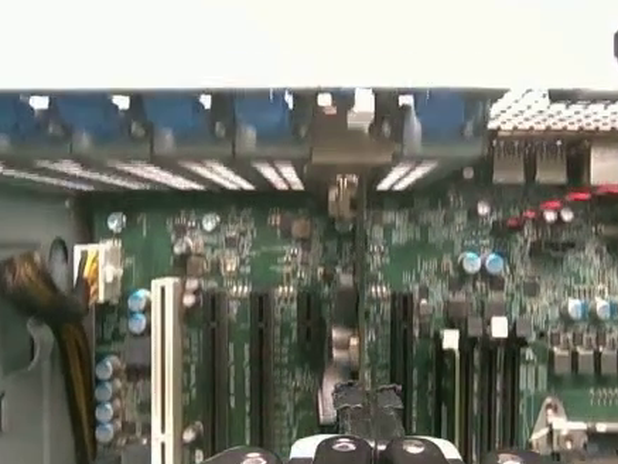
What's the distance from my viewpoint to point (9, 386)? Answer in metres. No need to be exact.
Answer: 0.20 m from the camera.
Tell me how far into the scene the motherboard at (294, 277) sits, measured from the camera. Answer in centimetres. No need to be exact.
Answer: Roughly 25 cm from the viewpoint.
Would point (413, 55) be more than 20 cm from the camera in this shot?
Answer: no
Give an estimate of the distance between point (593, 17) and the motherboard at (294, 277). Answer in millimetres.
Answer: The distance is about 171 mm.
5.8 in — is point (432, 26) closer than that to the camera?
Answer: yes
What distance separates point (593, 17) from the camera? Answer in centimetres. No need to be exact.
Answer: Roughly 10 cm from the viewpoint.
